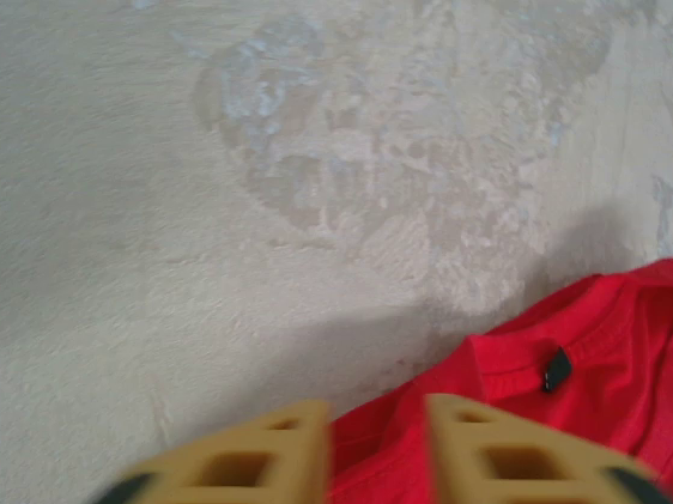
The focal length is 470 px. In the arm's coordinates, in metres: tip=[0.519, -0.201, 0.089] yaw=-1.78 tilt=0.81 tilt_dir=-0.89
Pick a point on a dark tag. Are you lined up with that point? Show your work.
Dark tag: pixel (556, 368)
Where the gripper would land if lowered straight down: (259, 377)
Offset right in the image ≈ 0.121 m
Offset up in the image ≈ -0.002 m
Image right, in the arm's axes = (cos(yaw), sin(yaw)) = (cos(-1.78), sin(-1.78)) = (-0.208, -0.978)
Image up, in the arm's axes = (-sin(yaw), cos(yaw)) = (0.978, -0.208)
Move = offset right × image right + offset up × image up = 0.121 × (-0.208, -0.978) + (-0.002) × (0.978, -0.208) = (-0.027, -0.118) m
Goal = tip + move = (0.519, -0.201) + (-0.027, -0.118) = (0.492, -0.319) m
Length of the move = √((-0.027)² + (-0.118)²) = 0.121 m
Lined up (within 0.02 m)? 0.121 ≥ 0.02, so no
